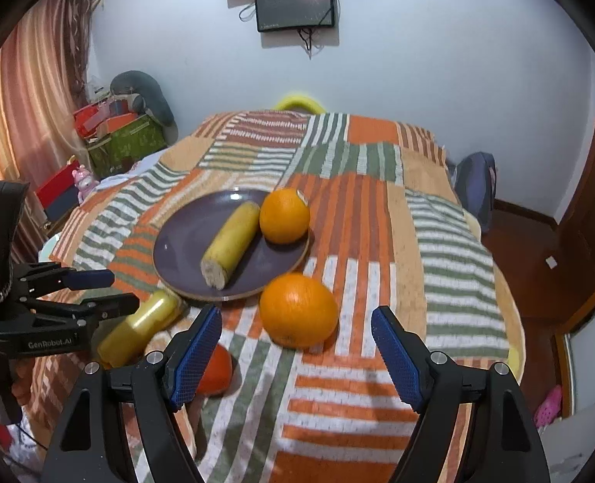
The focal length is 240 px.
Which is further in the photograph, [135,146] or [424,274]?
[135,146]

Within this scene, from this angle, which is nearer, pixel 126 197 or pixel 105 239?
pixel 105 239

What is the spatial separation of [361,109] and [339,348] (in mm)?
1269

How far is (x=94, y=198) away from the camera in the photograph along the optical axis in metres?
0.368

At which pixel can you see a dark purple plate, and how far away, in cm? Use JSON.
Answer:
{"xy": [185, 240], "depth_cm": 28.3}

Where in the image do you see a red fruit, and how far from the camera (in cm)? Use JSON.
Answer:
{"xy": [215, 370], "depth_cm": 15.0}

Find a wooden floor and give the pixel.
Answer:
(534, 248)

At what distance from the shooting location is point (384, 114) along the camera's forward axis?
1.104m

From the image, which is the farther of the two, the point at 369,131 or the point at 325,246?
the point at 369,131

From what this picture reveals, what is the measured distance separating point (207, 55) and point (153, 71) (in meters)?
0.455

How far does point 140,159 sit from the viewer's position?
1.251 meters

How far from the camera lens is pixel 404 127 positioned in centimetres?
48.2

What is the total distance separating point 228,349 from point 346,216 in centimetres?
22.1

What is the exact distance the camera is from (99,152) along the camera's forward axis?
1091mm

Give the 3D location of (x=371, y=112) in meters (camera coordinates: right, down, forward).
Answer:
(0.400, -0.703, 1.119)

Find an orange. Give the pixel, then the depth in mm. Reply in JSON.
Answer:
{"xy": [285, 215], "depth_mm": 252}

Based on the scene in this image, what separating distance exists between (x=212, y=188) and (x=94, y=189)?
52.4cm

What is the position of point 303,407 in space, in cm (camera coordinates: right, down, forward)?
(0.5, 13.0, 15.5)

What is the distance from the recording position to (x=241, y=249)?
0.817 ft

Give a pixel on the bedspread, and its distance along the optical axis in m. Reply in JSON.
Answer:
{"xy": [379, 233], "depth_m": 0.289}

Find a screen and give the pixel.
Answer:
(294,10)

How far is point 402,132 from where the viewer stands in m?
0.465

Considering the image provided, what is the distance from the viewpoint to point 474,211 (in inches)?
39.10
